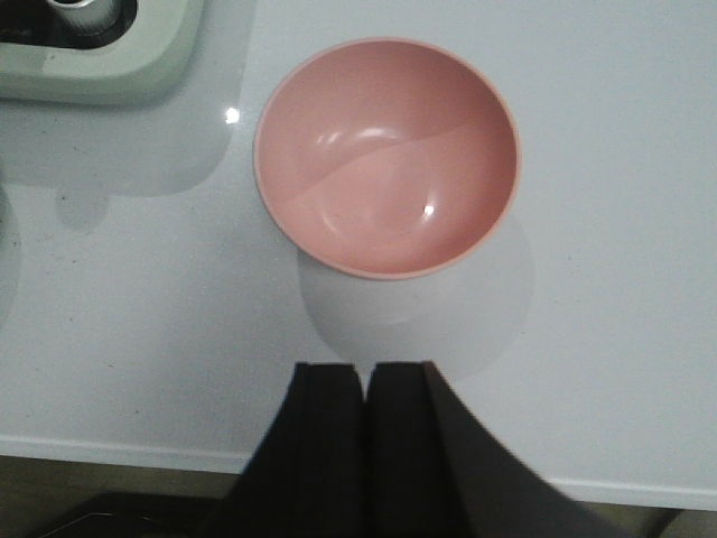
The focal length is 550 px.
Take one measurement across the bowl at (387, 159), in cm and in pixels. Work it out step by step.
Real size ≈ 13.9 cm
Edge pixels: (254, 158), (518, 158)
Apparent size = 518 - 254 = 264 px
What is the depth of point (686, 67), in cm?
36.5
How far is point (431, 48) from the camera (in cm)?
28.9
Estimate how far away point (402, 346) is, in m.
0.309
